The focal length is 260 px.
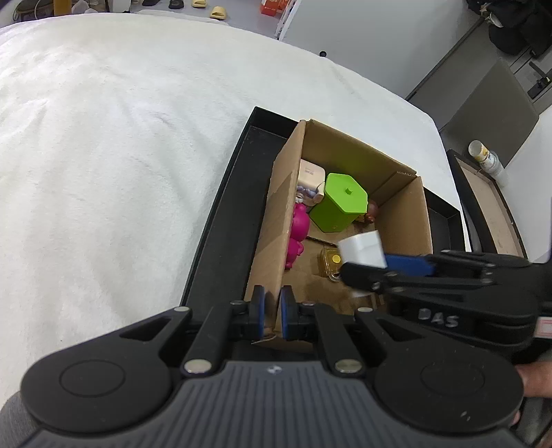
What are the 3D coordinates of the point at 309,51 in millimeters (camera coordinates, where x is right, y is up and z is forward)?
(208, 1038, 1213)

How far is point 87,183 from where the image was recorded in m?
0.21

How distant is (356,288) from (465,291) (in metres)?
0.07

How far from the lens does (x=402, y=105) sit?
1.706 ft

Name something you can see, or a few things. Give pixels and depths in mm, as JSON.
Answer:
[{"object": "white bed cover", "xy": [103, 155], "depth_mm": 234}, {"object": "cup", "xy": [483, 159], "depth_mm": 590}, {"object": "green hexagonal container", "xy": [341, 203], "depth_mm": 243}, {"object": "open cardboard box", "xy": [403, 214], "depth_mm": 260}, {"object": "black tray", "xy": [224, 220], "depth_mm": 254}, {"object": "beige case", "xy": [310, 172], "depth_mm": 254}]

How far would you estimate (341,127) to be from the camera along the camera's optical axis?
395 millimetres

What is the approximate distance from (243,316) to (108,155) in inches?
9.74

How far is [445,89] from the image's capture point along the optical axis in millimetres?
1010

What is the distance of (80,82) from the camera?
26.3 centimetres

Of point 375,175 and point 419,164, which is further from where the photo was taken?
point 419,164

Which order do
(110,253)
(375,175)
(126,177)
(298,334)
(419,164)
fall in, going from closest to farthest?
(298,334) → (110,253) → (126,177) → (375,175) → (419,164)

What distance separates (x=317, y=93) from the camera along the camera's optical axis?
1.359ft

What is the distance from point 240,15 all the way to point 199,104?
5.543ft

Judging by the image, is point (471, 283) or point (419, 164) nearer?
point (471, 283)

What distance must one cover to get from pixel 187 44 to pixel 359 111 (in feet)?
1.15

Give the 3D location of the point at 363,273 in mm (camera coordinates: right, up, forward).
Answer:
(56, -26, 155)

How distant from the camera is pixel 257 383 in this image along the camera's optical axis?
0.05m

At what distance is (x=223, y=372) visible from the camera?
0.185 ft
